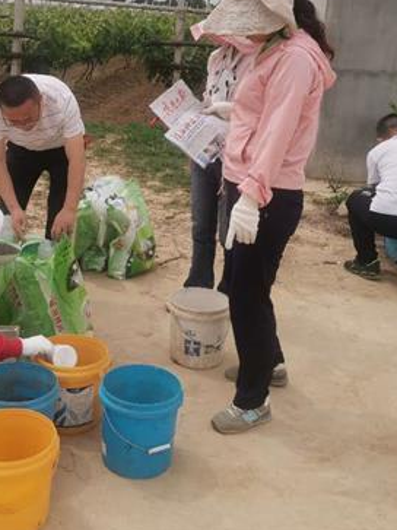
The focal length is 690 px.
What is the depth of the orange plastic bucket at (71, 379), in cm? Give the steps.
Edge pixels: (76, 334), (76, 430)
True size ~ 34.9 cm
Size in the image = 430 - 334 = 96 px
Depth = focal length * true size / size in the image = 690 * 34.9 / 96 = 250.8 cm
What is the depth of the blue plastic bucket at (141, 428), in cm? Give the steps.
Edge pixels: (141, 363), (141, 479)
True size ~ 38.7 cm
Size in the image = 479 - 363 = 116 px
Depth = focal length * true size / size in the image = 690 * 38.7 / 116 = 230.2 cm
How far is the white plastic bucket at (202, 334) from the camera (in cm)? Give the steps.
Edge pixels: (198, 287), (198, 370)
True size ~ 37.1 cm
Size in the image = 370 - 287 = 83 px
Depth = focal length * true size / size in the image = 690 * 37.1 / 83 = 308.4 cm
